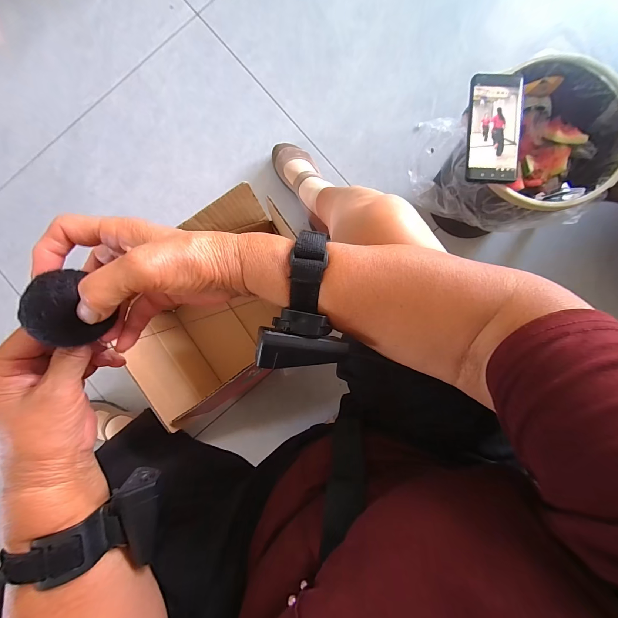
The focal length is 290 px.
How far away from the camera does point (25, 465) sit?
20.4 centimetres

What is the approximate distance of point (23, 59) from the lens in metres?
0.74

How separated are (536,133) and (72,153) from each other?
1.01m

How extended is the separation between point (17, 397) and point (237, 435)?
553mm

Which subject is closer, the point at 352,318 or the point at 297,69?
the point at 352,318

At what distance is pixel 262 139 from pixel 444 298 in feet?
2.28

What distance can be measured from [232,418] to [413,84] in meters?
0.92

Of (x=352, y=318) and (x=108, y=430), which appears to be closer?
(x=352, y=318)

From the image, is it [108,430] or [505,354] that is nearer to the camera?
[505,354]

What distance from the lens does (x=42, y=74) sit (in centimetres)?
74.4

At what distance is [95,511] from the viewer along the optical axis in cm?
23.1

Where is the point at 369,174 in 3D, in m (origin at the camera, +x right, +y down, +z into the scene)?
(0.147, -0.328, 0.702)

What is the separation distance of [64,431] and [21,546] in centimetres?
8.8

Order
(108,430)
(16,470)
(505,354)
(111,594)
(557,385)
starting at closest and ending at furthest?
1. (557,385)
2. (505,354)
3. (16,470)
4. (111,594)
5. (108,430)

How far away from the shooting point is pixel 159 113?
2.384 ft

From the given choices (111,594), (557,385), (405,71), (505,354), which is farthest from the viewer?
(405,71)

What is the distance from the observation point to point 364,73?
0.71 meters

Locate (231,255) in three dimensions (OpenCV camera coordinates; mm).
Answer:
(-56, -38, 207)

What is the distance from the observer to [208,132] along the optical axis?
28.37 inches

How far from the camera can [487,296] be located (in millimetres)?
193

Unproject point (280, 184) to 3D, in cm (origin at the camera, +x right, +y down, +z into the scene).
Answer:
(-7.0, -30.2, 70.0)

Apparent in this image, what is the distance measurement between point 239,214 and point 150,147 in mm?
424

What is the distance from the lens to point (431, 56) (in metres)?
0.69
